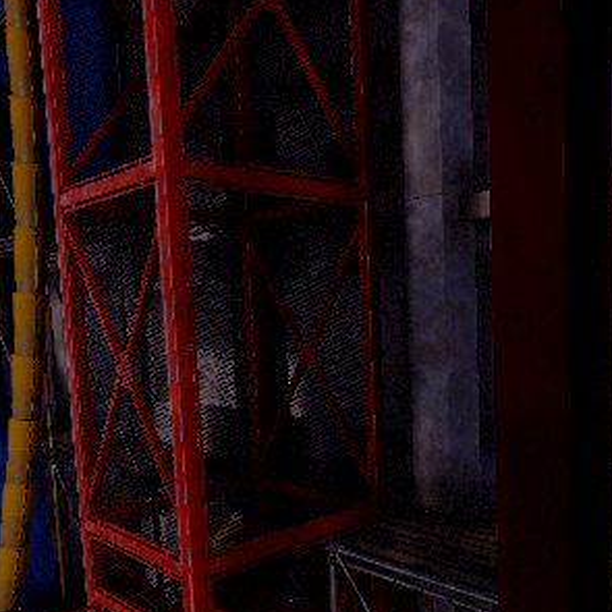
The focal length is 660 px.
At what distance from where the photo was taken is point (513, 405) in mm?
2455

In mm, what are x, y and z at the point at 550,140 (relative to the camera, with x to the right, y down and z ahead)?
(887, -589, 2328)

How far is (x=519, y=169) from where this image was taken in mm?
2433

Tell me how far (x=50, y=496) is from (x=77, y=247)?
1946 cm

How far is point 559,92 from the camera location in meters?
2.30

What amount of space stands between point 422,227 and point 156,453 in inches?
155

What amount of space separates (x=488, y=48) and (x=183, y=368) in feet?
16.0

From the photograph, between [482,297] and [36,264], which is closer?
[36,264]

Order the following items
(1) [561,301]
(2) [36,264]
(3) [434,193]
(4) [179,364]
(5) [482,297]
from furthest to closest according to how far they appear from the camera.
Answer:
(5) [482,297] → (2) [36,264] → (3) [434,193] → (4) [179,364] → (1) [561,301]

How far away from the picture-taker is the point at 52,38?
347 inches

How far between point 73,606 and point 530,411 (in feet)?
52.6

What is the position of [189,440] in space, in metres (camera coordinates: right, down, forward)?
(-1.09, 1.37, 6.78)

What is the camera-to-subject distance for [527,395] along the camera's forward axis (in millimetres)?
2401

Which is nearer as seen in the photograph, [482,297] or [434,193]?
[434,193]

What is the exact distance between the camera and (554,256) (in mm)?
2311

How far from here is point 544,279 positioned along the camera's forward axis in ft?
7.69

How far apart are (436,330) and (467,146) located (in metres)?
2.27

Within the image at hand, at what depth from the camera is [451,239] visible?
781 centimetres

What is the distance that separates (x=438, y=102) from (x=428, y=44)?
0.69 metres

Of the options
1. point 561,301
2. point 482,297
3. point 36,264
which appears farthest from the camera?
point 482,297

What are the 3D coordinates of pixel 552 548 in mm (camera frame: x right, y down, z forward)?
(936, 920, 2310)

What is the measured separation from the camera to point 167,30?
6.88 meters

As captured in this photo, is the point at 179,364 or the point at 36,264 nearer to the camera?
the point at 179,364
